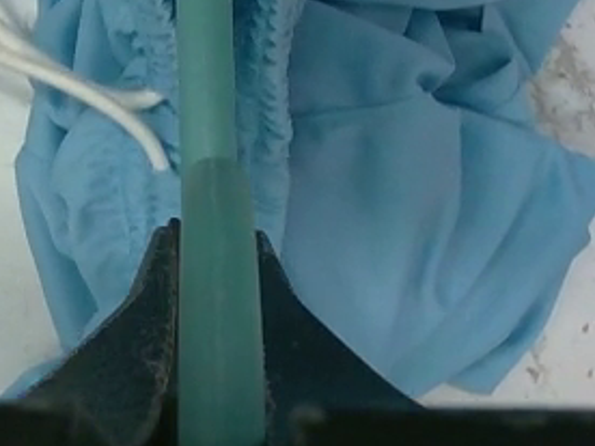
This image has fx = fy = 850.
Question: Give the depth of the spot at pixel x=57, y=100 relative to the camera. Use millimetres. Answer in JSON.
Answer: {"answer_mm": 304}

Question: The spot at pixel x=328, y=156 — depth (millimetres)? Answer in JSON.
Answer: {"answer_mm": 310}

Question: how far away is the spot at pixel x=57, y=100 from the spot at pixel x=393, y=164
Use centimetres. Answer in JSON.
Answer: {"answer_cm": 12.6}

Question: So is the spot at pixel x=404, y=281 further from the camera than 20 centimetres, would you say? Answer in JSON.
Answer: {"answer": true}

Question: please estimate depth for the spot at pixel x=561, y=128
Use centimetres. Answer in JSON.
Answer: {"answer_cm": 38.5}

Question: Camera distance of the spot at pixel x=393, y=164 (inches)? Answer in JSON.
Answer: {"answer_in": 12.3}

